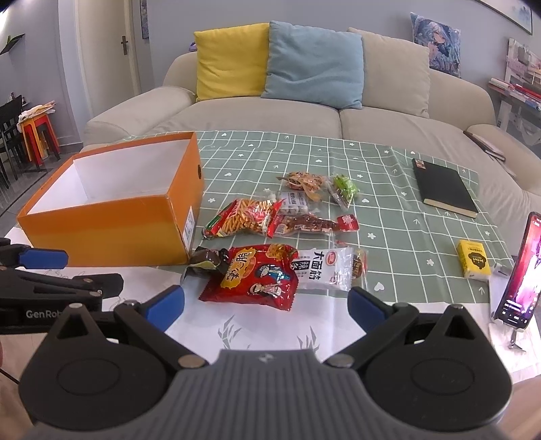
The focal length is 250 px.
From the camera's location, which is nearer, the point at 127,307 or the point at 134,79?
the point at 127,307

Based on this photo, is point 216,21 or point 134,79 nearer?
point 216,21

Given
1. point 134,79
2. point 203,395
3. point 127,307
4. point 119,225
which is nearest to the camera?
point 203,395

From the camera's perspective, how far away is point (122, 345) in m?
0.06

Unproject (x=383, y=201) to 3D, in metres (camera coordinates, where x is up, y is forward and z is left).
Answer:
(0.052, 0.447, -0.221)

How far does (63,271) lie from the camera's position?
0.32 meters

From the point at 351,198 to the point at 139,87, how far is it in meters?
3.05

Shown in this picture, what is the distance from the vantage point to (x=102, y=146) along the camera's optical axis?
0.78 meters

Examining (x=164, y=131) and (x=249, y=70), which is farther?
(x=249, y=70)

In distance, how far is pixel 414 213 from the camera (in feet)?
1.37

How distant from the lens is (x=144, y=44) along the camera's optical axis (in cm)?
202.0

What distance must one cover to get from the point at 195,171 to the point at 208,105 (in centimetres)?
72.3

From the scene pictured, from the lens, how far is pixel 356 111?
0.88 metres

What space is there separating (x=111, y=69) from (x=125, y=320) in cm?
297.7

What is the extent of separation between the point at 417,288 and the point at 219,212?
0.31 metres

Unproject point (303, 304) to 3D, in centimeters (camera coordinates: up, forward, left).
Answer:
(-9.0, 29.1, -4.3)

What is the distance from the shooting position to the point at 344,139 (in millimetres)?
717

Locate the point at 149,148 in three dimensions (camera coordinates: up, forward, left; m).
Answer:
(0.151, 0.428, 0.224)

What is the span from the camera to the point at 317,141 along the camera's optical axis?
66.7cm

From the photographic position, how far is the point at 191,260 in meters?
0.31

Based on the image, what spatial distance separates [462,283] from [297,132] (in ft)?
1.99

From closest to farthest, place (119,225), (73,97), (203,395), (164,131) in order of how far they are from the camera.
1. (203,395)
2. (119,225)
3. (164,131)
4. (73,97)

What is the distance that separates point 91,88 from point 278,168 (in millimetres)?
2423
